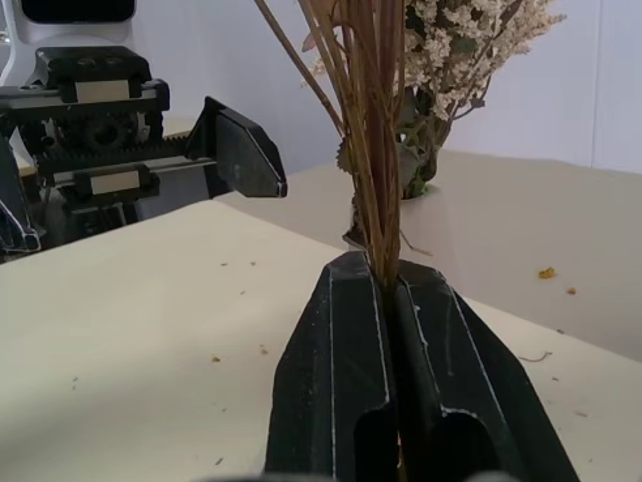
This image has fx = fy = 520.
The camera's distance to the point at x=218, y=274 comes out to 53.0 cm.
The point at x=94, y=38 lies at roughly 20.3 cm from the camera.
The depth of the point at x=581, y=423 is 28.2 cm.
